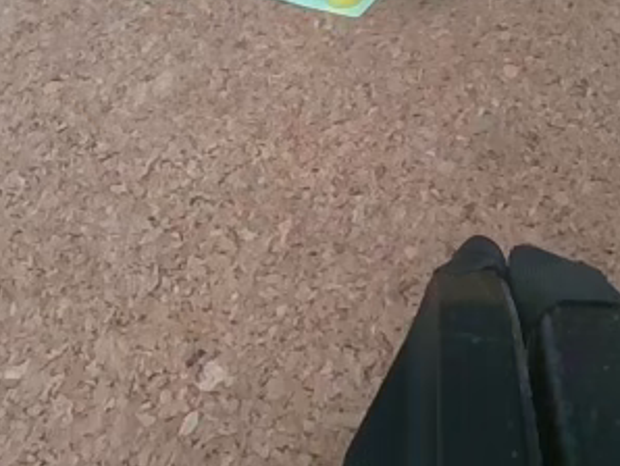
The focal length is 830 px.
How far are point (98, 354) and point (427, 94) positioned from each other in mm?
68

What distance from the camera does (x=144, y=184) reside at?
13.7 centimetres

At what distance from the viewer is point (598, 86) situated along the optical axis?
136 millimetres

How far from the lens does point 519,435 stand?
6.2 cm

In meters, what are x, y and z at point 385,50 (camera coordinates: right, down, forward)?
(0.014, -0.034, 0.152)

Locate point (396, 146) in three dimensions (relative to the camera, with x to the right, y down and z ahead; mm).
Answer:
(14, -14, 133)

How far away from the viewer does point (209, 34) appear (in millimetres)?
165

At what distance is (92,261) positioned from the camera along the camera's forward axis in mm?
127

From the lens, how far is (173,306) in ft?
0.389

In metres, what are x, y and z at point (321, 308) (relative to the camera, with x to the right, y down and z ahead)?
(0.002, 0.011, 0.114)

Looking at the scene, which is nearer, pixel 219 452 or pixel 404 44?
pixel 219 452

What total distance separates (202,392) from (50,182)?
0.171 ft

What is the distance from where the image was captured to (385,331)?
109 mm

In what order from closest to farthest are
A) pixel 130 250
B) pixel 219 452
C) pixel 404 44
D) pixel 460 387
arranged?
pixel 460 387, pixel 219 452, pixel 130 250, pixel 404 44

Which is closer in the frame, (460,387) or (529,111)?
(460,387)

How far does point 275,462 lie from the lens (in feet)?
0.326

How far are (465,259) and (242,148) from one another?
55 millimetres

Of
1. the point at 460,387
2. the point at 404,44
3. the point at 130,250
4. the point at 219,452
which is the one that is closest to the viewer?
the point at 460,387

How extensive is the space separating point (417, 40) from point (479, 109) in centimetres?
2.4

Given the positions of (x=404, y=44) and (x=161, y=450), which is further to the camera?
(x=404, y=44)

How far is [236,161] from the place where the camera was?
137mm
